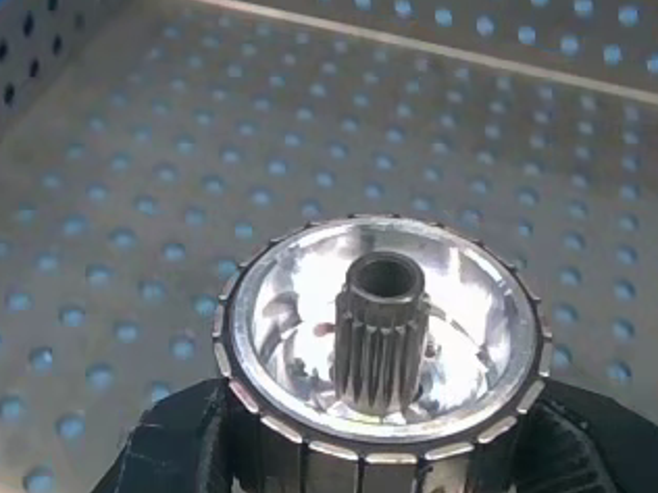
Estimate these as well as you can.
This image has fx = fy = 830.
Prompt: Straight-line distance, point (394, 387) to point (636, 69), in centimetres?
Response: 26.2 cm

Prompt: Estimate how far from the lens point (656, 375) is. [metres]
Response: 0.232 m

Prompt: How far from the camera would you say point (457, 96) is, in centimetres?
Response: 31.2 cm

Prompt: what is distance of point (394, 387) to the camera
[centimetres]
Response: 8.6 cm

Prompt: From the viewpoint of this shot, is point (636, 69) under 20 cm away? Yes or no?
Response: no

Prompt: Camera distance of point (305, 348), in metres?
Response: 0.094 m

